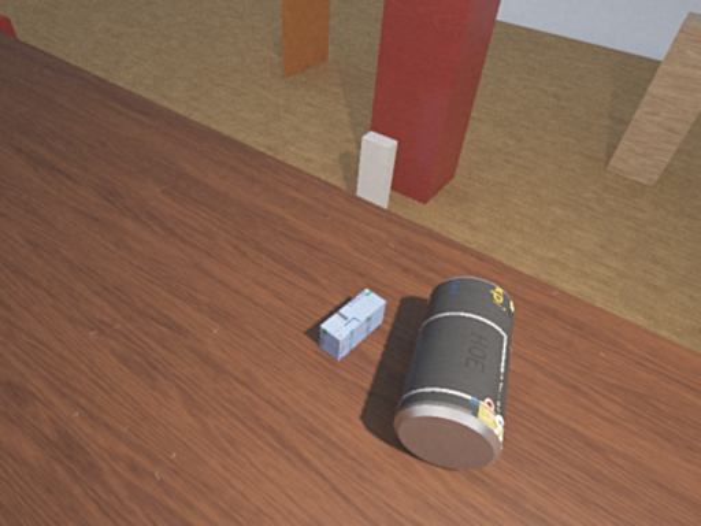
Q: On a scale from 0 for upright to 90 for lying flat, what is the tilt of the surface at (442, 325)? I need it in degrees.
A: 54 degrees.
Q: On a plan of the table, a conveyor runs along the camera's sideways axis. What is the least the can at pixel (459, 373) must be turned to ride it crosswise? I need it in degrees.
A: 15 degrees.
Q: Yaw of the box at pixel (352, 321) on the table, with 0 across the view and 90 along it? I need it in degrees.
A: 49 degrees.
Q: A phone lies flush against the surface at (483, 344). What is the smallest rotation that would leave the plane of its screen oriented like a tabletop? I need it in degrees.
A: 16 degrees.
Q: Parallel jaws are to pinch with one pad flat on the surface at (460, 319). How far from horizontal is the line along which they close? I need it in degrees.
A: 75 degrees.
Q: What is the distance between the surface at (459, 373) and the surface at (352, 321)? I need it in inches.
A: 3.9 inches.
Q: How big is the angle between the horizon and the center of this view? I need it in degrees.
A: 43 degrees.
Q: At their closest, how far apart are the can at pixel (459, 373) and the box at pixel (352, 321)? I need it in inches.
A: 1.3 inches.
